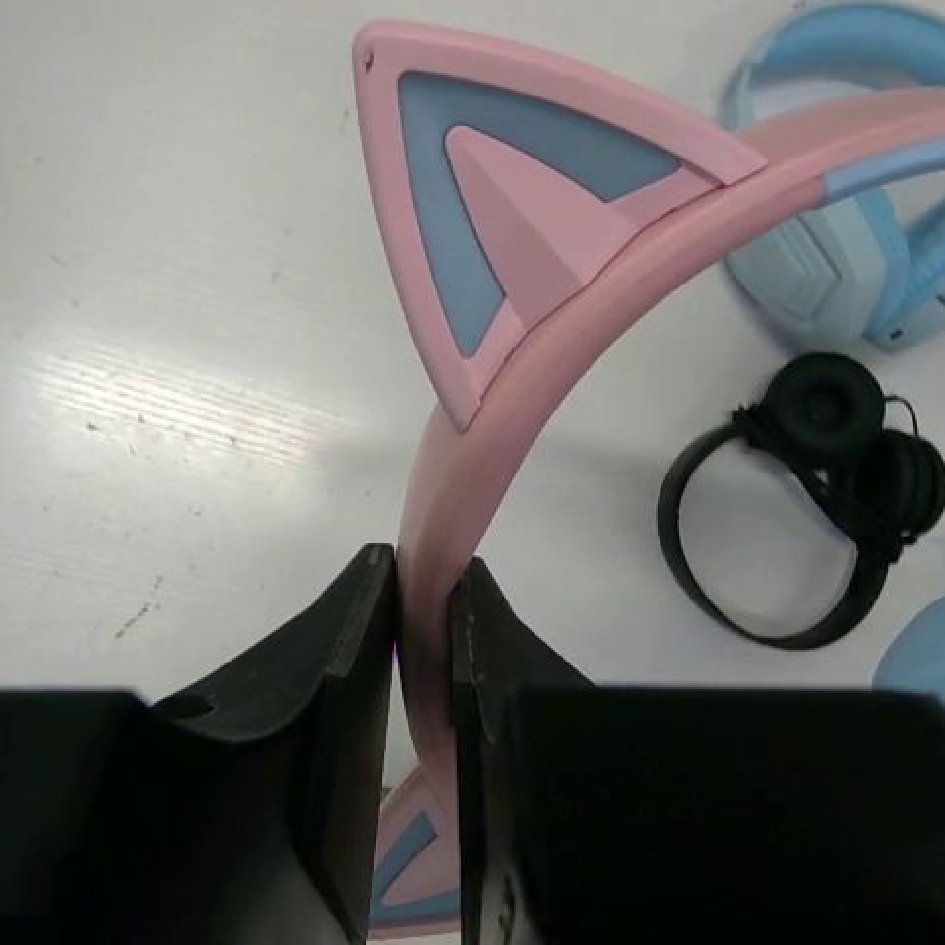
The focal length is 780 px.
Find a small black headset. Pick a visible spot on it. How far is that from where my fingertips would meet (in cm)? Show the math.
Where the fingertips would meet: at (421, 566), depth ~ 14.9 cm
Small black headset: at (875, 477), depth ~ 45.6 cm
Ahead = object depth - fingertip depth = 45.6 - 14.9 = 30.7 cm
Right of the fingertips ~ 25.7 cm
Down from the fingertips ~ -1.8 cm
Straight-line distance = sqrt(ahead**2 + right**2 + down**2) = sqrt(30.7**2 + 25.7**2 + (-1.8)**2) = 40.1 cm
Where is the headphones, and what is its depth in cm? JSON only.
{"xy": [839, 274], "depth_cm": 41.1}
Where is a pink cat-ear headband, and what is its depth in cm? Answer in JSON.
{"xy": [552, 195], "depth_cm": 10.0}
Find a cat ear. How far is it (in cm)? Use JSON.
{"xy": [520, 162], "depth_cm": 9.9}
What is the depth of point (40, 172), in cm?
41.8
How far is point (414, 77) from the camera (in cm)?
9.6
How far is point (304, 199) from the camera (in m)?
0.45
